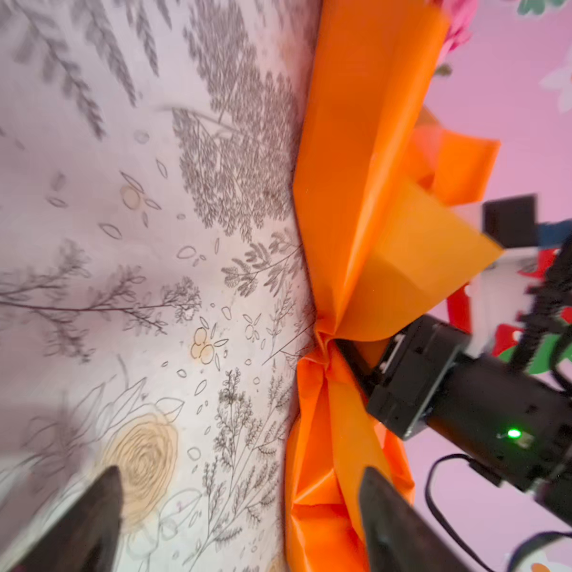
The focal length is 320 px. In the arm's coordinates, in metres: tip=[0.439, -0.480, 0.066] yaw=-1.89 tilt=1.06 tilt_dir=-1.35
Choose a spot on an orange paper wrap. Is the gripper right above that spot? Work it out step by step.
Orange paper wrap: pixel (393, 253)
Going straight down, the gripper lands at: (136, 447)
Error right in the picture: about 0.118 m
Error up in the picture: about 0.076 m
Picture right, in the arm's axes = (cos(yaw), sin(yaw)) = (cos(-1.89), sin(-1.89)) = (-0.314, -0.949)
Picture up, in the arm's axes = (-sin(yaw), cos(yaw)) = (0.949, -0.314)
Move = error right * picture right + error up * picture up = 0.118 * (-0.314, -0.949) + 0.076 * (0.949, -0.314) = (0.035, -0.136) m
New position = tip + move = (0.439, -0.480) + (0.035, -0.136) = (0.474, -0.616) m
Distance to move = sqrt(0.035^2 + (-0.136)^2) = 0.140 m
Lined up (within 0.02 m)? 0.140 >= 0.02, so no
